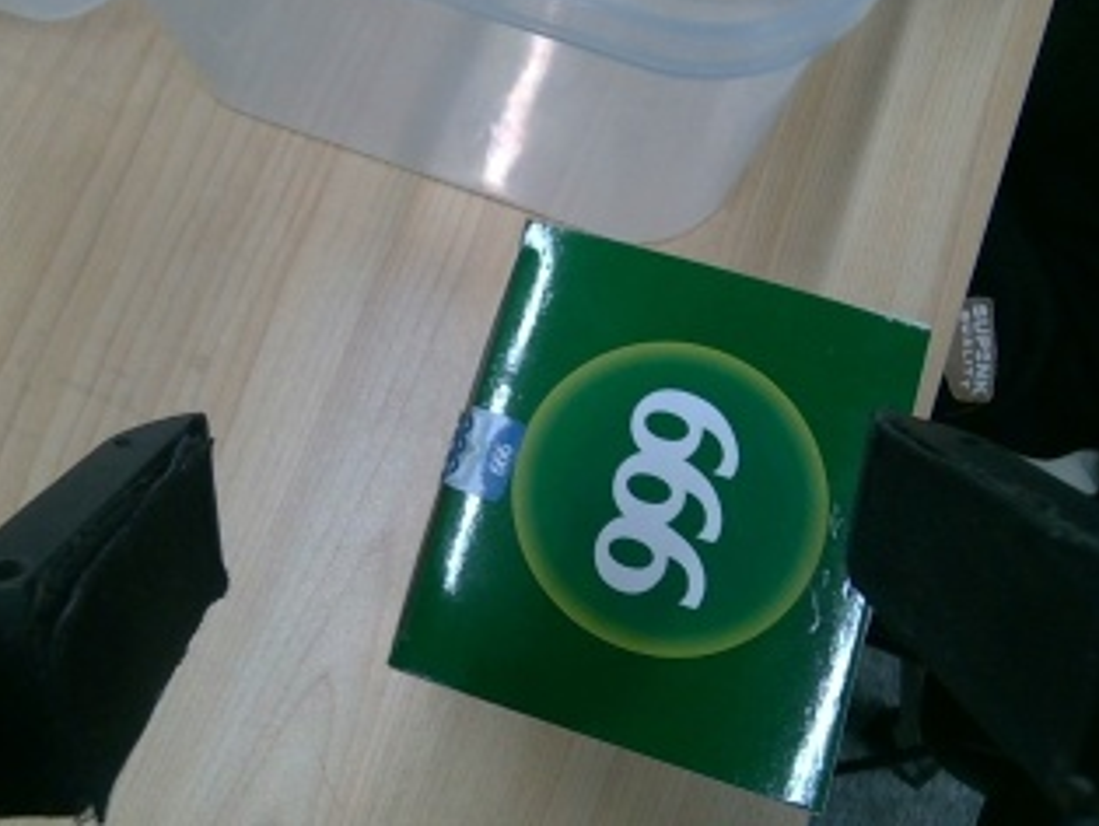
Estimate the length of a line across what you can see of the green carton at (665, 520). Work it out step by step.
Physical size ≈ 8.6 cm
Edge pixels: (603, 741), (736, 273)
Size in the image = sqrt((736 - 603)^2 + (741 - 273)^2) = 487 px
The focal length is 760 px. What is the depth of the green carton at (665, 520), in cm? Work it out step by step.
Distance from the camera = focal length * physical size / size in the image = 760 * 8.6 / 487 = 13.4 cm
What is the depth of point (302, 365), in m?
0.226
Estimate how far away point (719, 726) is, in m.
0.127
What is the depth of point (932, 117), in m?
0.225
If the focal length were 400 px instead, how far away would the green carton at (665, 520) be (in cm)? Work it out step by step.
Distance from the camera = focal length * physical size / size in the image = 400 * 8.6 / 487 = 7.1 cm
